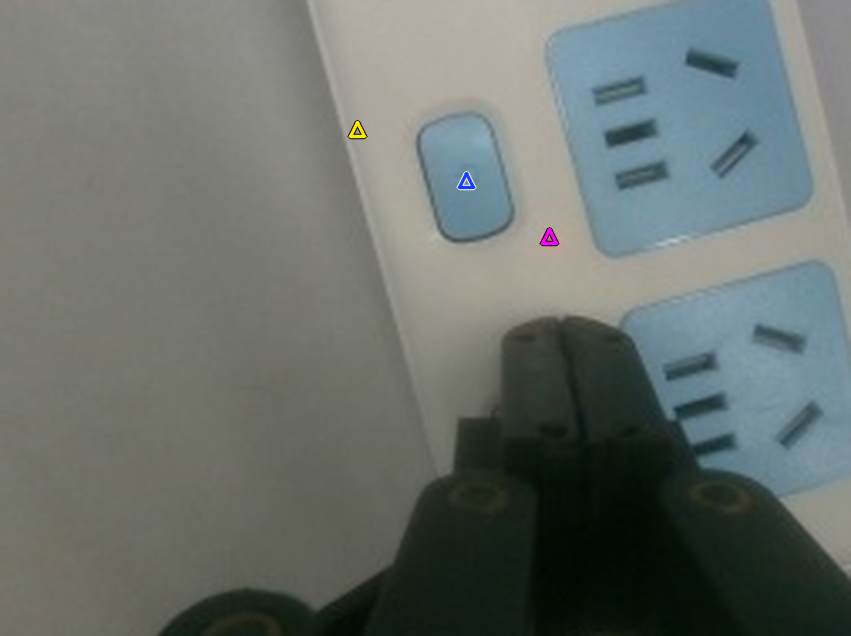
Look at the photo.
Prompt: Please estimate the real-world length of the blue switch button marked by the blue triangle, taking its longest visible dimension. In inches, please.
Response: Roughly 0.7 inches at its longest.

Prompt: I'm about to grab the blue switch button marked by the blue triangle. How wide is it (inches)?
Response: Approximately 0.4 inches.

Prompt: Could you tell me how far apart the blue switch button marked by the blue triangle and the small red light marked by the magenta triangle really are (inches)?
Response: Approximately 0.6 inches.

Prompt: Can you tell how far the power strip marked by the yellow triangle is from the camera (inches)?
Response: I'd estimate 4.2 inches.

